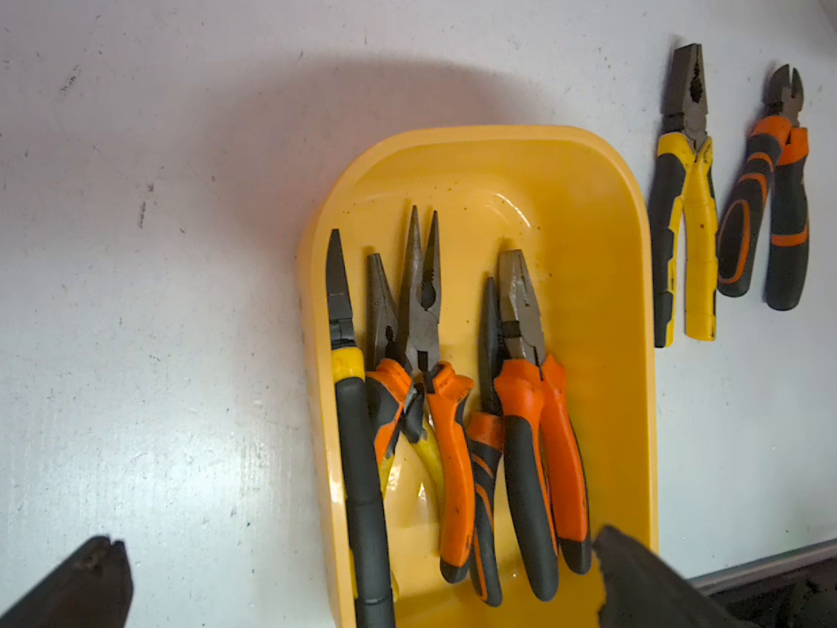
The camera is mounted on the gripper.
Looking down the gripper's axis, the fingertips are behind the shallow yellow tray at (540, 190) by 19 centimeters.
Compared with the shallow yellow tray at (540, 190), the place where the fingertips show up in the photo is lower.
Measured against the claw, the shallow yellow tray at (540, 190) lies right.
